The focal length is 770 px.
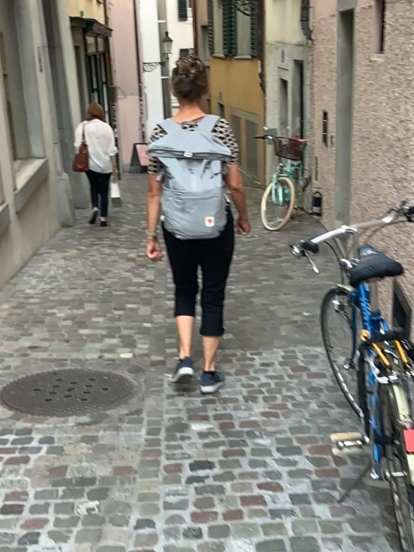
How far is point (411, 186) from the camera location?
12.6ft

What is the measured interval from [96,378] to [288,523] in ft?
5.52

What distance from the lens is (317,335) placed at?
459cm

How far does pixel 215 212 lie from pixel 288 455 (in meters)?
1.17

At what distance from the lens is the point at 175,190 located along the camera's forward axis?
3511 mm

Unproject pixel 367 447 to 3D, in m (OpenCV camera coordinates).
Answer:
(0.50, 0.53, 2.38)

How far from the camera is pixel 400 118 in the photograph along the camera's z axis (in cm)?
406

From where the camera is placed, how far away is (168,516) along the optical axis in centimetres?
263

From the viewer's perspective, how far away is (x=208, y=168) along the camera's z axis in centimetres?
355

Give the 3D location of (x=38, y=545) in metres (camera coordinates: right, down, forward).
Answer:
(-0.54, 0.86, 2.44)

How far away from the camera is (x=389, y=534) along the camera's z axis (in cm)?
249

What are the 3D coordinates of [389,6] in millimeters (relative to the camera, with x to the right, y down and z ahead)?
(981, -1450, 4230)

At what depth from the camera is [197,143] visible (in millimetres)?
3507

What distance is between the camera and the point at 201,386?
386 centimetres
